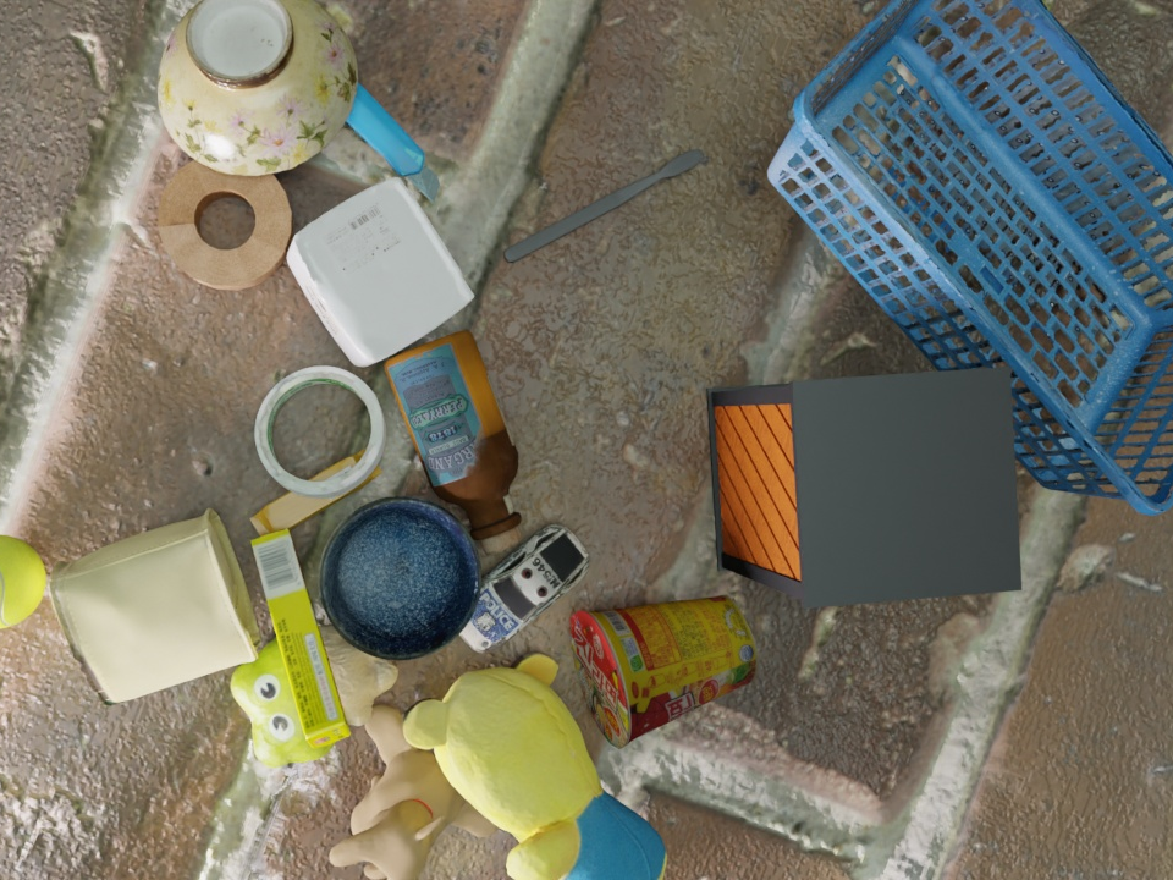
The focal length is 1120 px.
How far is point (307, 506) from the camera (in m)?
0.81
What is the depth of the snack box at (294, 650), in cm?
78.0
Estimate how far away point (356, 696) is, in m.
0.79
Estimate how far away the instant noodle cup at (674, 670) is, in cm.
81.2
